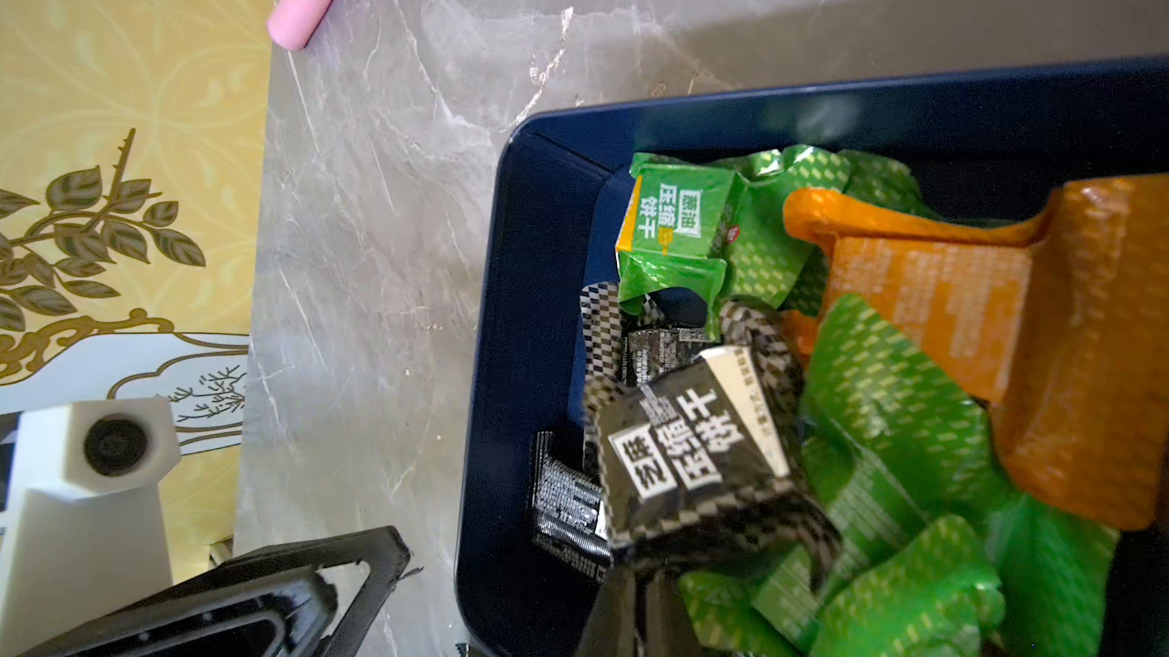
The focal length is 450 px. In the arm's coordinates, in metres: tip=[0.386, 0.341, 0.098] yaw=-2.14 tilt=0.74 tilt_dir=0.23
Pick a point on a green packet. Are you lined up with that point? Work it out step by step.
Green packet: at (937, 622)
Going straight down, the gripper lands at: (760, 485)
Error right in the picture ≈ 0.055 m
Error up in the picture ≈ -0.002 m
Picture right, in the arm's axes = (cos(yaw), sin(yaw)) = (cos(-2.14), sin(-2.14)) = (-0.539, -0.842)
Picture up, in the arm's axes = (-sin(yaw), cos(yaw)) = (0.842, -0.539)
Move = error right × picture right + error up × picture up = 0.055 × (-0.539, -0.842) + (-0.002) × (0.842, -0.539) = (-0.031, -0.045) m
Target = tip + move = (0.386, 0.341) + (-0.031, -0.045) = (0.355, 0.296) m
Length of the move = √((-0.031)² + (-0.045)²) = 0.055 m
Lined up (within 0.02 m)? 0.055 ≥ 0.02, so no
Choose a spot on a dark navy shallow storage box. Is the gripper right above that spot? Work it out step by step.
Dark navy shallow storage box: at (995, 135)
Going straight down, the gripper lands at: (760, 485)
Error right in the picture ≈ 0.068 m
Error up in the picture ≈ 0.098 m
Picture right, in the arm's axes = (cos(yaw), sin(yaw)) = (cos(-2.14), sin(-2.14)) = (-0.539, -0.842)
Picture up, in the arm's axes = (-sin(yaw), cos(yaw)) = (0.842, -0.539)
Move = error right × picture right + error up × picture up = 0.068 × (-0.539, -0.842) + 0.098 × (0.842, -0.539) = (0.046, -0.110) m
Target = tip + move = (0.386, 0.341) + (0.046, -0.110) = (0.432, 0.231) m
Length of the move = √(0.046² + (-0.110)²) = 0.119 m
Lined up (within 0.02 m)? 0.119 ≥ 0.02, so no
